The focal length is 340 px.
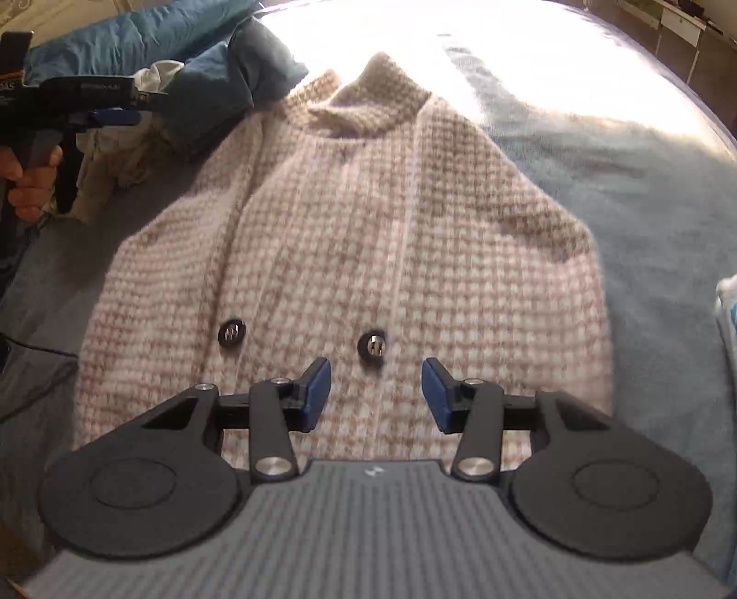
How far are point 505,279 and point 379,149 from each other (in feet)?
0.634

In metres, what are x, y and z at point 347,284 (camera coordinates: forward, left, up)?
(0.259, 0.020, 0.007)

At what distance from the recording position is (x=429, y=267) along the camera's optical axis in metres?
0.260

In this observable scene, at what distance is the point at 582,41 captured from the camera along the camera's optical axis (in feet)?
1.762

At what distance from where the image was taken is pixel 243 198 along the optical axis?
32.5 cm

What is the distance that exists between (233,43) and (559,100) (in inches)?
18.46

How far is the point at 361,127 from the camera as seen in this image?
14.22 inches

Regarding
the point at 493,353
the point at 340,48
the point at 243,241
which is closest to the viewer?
the point at 493,353

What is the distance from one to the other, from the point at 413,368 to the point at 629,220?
10.35 inches

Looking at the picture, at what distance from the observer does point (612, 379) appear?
20.3 cm

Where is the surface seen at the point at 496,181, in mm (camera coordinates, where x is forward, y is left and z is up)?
(301, -114, 105)

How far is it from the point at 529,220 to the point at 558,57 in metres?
0.484

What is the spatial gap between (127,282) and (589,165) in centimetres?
50.3

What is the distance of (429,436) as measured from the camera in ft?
0.647

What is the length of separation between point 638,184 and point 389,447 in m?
0.374

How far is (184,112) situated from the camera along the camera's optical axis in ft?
1.243

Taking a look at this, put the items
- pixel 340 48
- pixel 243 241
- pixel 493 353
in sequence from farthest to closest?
pixel 340 48
pixel 243 241
pixel 493 353

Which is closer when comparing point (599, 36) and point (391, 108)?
point (391, 108)

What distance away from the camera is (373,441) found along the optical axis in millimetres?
200

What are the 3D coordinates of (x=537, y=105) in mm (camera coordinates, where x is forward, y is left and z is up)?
(381, -219, 252)

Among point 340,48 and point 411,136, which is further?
point 340,48

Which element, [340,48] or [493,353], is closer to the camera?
[493,353]

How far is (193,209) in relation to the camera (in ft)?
1.099
